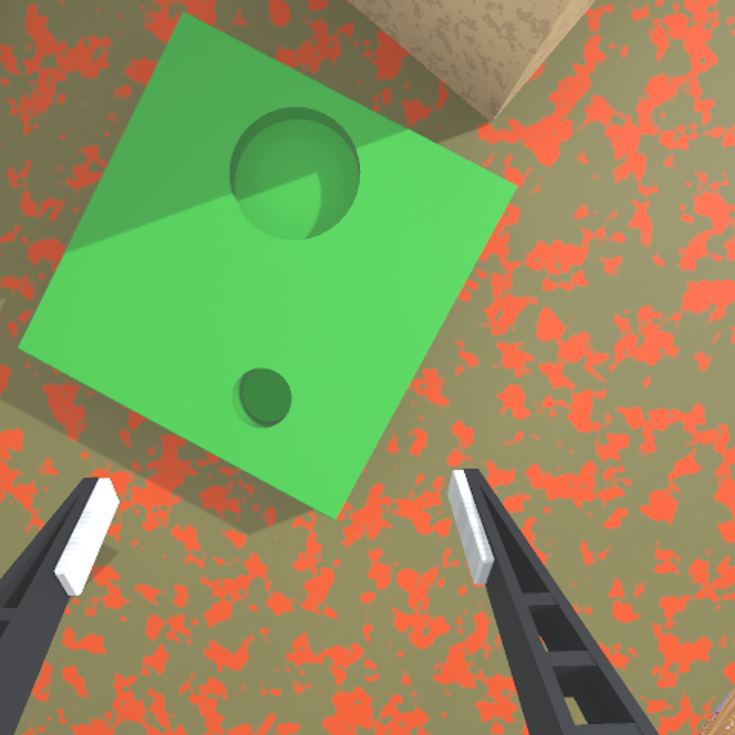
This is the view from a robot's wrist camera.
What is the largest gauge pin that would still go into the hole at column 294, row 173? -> 4.1 cm
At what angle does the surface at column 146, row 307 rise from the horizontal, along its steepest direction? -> 0 deg
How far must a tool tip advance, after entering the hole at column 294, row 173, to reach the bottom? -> 0.8 cm
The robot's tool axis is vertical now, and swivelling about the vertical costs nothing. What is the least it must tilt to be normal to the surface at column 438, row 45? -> 90 deg
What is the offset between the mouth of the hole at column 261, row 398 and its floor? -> 1.5 cm
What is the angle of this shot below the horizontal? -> 87 deg
